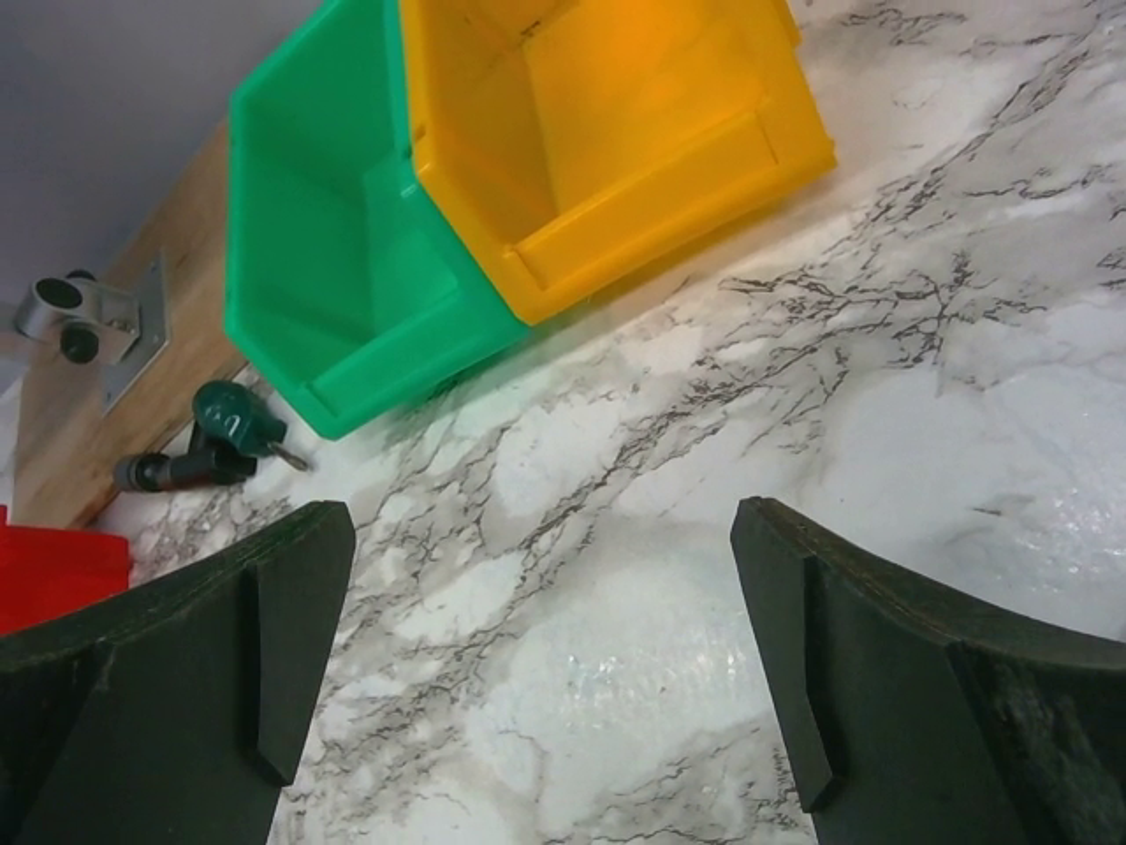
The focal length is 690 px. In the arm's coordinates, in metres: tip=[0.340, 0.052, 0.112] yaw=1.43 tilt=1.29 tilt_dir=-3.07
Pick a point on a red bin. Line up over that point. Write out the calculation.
Red bin: pixel (57, 573)
Spot straight below the gripper: (728, 568)
Offset right in the image ≈ -0.427 m
Offset up in the image ≈ 0.033 m
Image right, in the arm's axes = (cos(yaw), sin(yaw)) = (cos(1.43), sin(1.43)) = (0.140, 0.990)
Image up, in the arm's axes = (-sin(yaw), cos(yaw)) = (-0.990, 0.140)
Move = offset right · image right + offset up · image up = -0.427 · (0.140, 0.990) + 0.033 · (-0.990, 0.140) = (-0.092, -0.418) m
Goal = tip + move = (0.340, 0.052) + (-0.092, -0.418) = (0.248, -0.366) m
Length of the move = √((-0.092)² + (-0.418)²) = 0.428 m
Lined up before moving (within 0.02 m)? 0.428 ≥ 0.02, so no
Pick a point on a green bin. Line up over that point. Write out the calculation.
Green bin: pixel (361, 303)
Spot straight below the gripper: (728, 568)
Offset right in the image ≈ -0.178 m
Offset up in the image ≈ 0.151 m
Image right, in the arm's axes = (cos(yaw), sin(yaw)) = (cos(1.43), sin(1.43)) = (0.140, 0.990)
Image up, in the arm's axes = (-sin(yaw), cos(yaw)) = (-0.990, 0.140)
Move = offset right · image right + offset up · image up = -0.178 · (0.140, 0.990) + 0.151 · (-0.990, 0.140) = (-0.174, -0.155) m
Goal = tip + move = (0.340, 0.052) + (-0.174, -0.155) = (0.166, -0.103) m
Length of the move = √((-0.174)² + (-0.155)²) = 0.233 m
Lined up before moving (within 0.02 m)? 0.233 ≥ 0.02, so no
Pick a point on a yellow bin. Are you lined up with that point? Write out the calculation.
Yellow bin: pixel (592, 132)
Spot straight below the gripper: (728, 568)
Offset right in the image ≈ -0.038 m
Offset up in the image ≈ 0.190 m
Image right, in the arm's axes = (cos(yaw), sin(yaw)) = (cos(1.43), sin(1.43)) = (0.140, 0.990)
Image up, in the arm's axes = (-sin(yaw), cos(yaw)) = (-0.990, 0.140)
Move = offset right · image right + offset up · image up = -0.038 · (0.140, 0.990) + 0.190 · (-0.990, 0.140) = (-0.193, -0.011) m
Goal = tip + move = (0.340, 0.052) + (-0.193, -0.011) = (0.147, 0.041) m
Length of the move = √((-0.193)² + (-0.011)²) = 0.193 m
Lined up (within 0.02 m)? 0.193 ≥ 0.02, so no
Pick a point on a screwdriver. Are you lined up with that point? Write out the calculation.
Screwdriver: pixel (233, 414)
Spot straight below the gripper: (728, 568)
Offset right in the image ≈ -0.268 m
Offset up in the image ≈ 0.107 m
Image right, in the arm's axes = (cos(yaw), sin(yaw)) = (cos(1.43), sin(1.43)) = (0.140, 0.990)
Image up, in the arm's axes = (-sin(yaw), cos(yaw)) = (-0.990, 0.140)
Move = offset right · image right + offset up · image up = -0.268 · (0.140, 0.990) + 0.107 · (-0.990, 0.140) = (-0.143, -0.250) m
Goal = tip + move = (0.340, 0.052) + (-0.143, -0.250) = (0.197, -0.198) m
Length of the move = √((-0.143)² + (-0.250)²) = 0.288 m
Lined up (within 0.02 m)? 0.288 ≥ 0.02, so no
